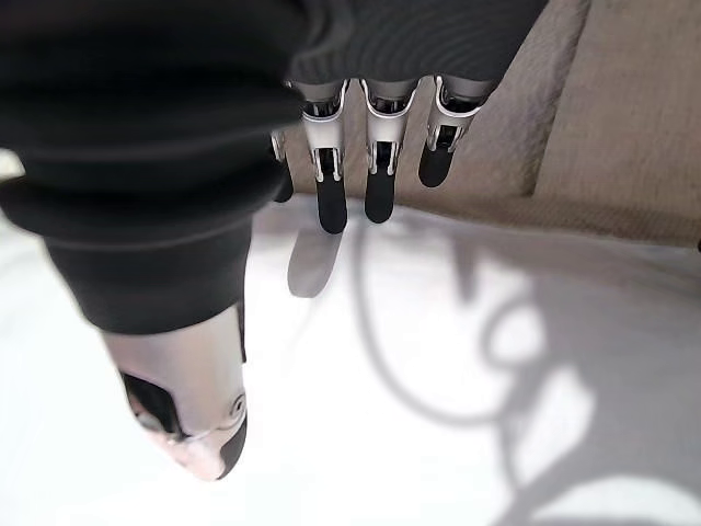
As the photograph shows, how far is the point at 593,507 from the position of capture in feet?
0.47

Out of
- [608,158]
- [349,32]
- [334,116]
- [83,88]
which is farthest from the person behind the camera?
[608,158]

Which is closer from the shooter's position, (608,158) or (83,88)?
(83,88)

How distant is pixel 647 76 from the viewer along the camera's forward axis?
15.6cm

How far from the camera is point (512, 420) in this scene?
0.526 feet

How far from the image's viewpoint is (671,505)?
137 mm

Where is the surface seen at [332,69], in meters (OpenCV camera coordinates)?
(0.000, -0.043, 0.071)

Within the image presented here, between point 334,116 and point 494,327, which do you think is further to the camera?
point 494,327

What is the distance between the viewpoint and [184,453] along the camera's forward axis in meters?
0.08

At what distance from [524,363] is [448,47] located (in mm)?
150

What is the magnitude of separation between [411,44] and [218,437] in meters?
0.09

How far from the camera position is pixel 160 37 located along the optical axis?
4.0 centimetres

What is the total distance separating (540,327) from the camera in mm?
175

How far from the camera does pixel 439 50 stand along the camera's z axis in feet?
0.23

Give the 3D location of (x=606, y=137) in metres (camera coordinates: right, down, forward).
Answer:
(0.137, -0.072, 0.174)

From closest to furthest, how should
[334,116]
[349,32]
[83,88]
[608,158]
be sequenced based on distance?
[83,88] → [349,32] → [334,116] → [608,158]

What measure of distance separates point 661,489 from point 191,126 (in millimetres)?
209

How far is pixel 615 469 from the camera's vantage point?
5.74 inches

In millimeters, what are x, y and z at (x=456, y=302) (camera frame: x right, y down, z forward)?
(66, 13, 187)

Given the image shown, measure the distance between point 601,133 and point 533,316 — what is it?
0.10 metres

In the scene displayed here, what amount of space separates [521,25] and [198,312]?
0.268 ft

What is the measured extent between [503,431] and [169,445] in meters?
0.14

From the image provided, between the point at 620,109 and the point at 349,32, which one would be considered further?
the point at 620,109
